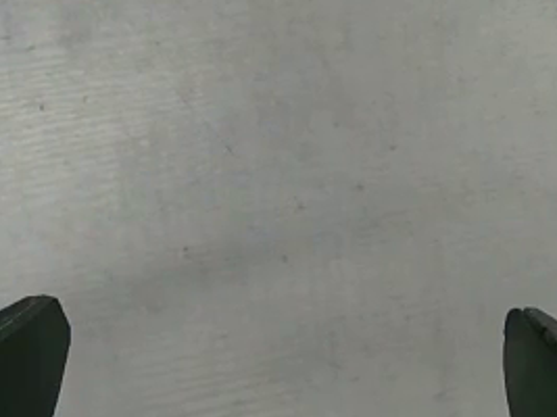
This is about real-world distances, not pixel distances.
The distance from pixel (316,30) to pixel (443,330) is 5 inches.
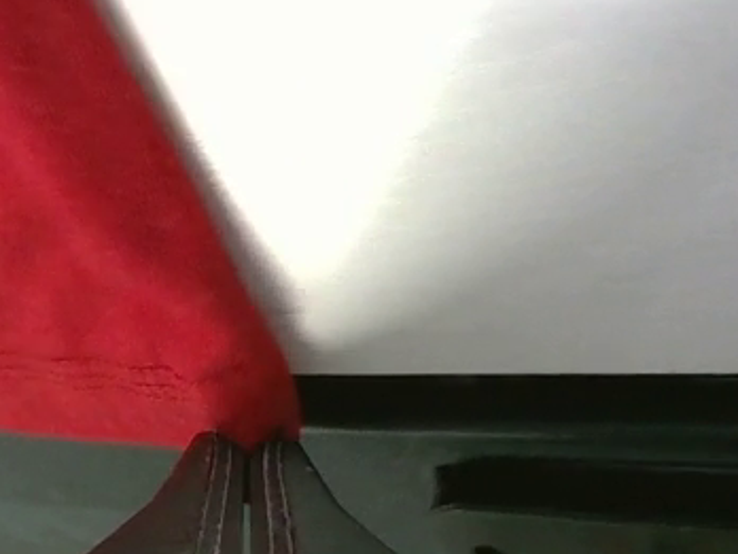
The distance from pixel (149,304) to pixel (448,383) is 2 inches.
